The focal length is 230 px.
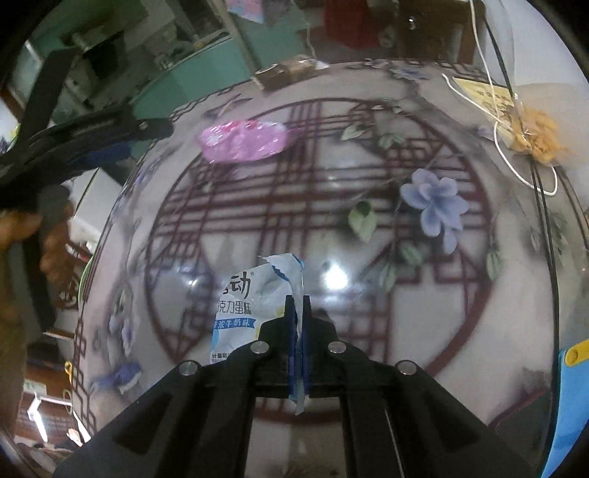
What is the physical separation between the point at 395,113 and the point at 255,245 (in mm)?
261

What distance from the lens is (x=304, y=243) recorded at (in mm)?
209

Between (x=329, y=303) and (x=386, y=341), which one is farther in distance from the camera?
(x=329, y=303)

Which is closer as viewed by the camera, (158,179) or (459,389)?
(459,389)

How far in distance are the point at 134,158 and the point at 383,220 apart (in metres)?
1.921

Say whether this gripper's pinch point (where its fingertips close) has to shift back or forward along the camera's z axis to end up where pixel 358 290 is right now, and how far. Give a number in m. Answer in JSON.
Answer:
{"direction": "forward", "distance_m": 0.047}

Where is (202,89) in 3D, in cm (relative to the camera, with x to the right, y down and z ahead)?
(-109.8, -188.7, 203.1)

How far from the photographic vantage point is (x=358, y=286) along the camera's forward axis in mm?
178

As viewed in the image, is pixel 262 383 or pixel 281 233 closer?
pixel 262 383

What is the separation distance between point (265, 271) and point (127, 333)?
255 millimetres

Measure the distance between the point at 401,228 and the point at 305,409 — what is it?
0.174m

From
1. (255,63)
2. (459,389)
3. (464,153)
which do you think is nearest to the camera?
(459,389)

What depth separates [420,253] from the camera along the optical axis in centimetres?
17.2

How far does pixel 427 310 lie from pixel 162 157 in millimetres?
524

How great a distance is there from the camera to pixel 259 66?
2.588 ft

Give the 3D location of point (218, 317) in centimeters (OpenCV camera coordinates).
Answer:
(-5.1, 4.6, 14.0)

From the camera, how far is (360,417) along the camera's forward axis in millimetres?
47

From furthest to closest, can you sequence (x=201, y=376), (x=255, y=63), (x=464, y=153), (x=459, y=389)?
(x=255, y=63) > (x=464, y=153) > (x=459, y=389) > (x=201, y=376)

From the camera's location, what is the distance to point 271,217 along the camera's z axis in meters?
0.234

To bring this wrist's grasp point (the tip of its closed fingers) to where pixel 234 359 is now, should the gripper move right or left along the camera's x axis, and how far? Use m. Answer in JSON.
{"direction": "left", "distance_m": 0.023}

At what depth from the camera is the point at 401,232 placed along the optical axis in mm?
185

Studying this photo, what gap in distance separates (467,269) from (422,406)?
0.506 ft

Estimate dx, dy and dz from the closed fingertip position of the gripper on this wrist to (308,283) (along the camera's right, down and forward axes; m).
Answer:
(0.010, -0.006, 0.063)

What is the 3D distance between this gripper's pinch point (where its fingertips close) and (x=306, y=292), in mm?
60

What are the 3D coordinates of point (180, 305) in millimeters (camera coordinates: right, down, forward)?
(-126, 63, 221)

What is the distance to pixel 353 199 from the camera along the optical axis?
0.214 m

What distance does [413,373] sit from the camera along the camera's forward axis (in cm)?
6.2
